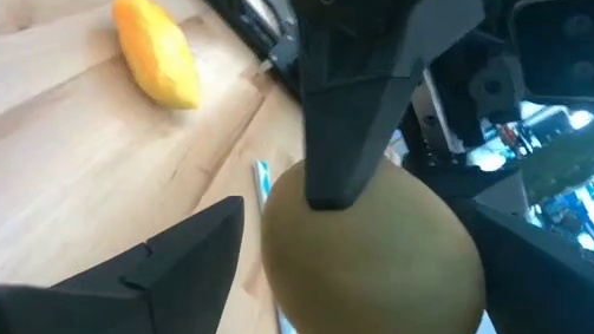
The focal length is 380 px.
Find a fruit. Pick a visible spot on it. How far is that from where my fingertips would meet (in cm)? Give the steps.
Where the fingertips would meet: at (359, 211), depth ~ 10.9 cm
Fruit: at (373, 267), depth ~ 8.0 cm
Forward = object depth - fingertip depth = 8.0 - 10.9 = -2.9 cm
Right of the fingertips ~ 0.0 cm
Down from the fingertips ~ 0.7 cm
Distance = sqrt(forward**2 + right**2 + down**2) = sqrt((-2.9)**2 + 0.0**2 + 0.7**2) = 3.0 cm
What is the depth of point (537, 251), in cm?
7.2
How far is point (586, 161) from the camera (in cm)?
46.2
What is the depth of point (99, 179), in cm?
26.8
